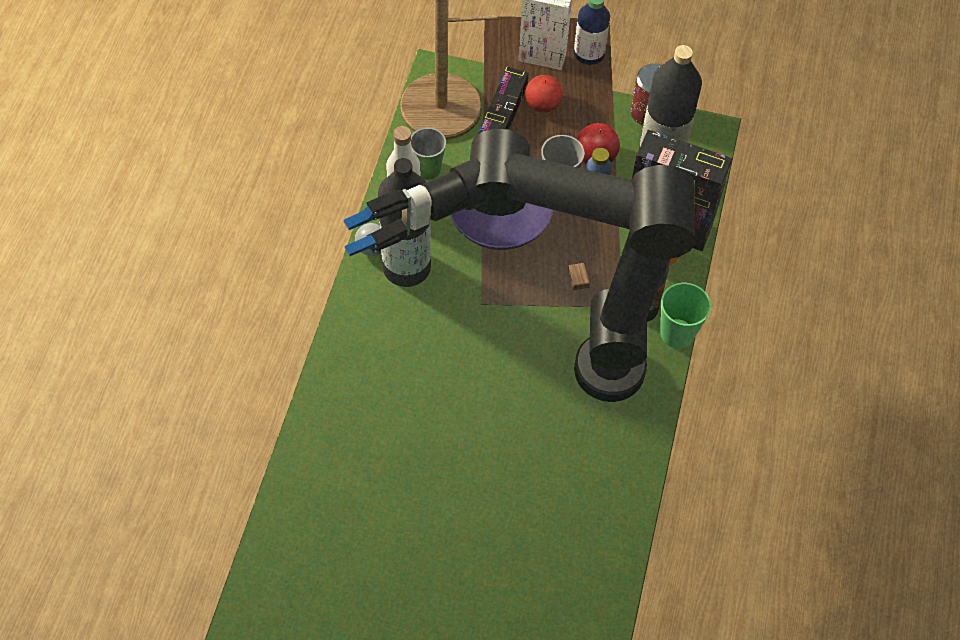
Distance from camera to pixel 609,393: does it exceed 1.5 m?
Yes

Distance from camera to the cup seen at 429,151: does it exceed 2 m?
Yes

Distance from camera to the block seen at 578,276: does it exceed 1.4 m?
Yes

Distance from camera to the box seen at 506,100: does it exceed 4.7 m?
No

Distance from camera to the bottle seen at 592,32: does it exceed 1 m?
Yes

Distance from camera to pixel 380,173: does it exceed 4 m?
No

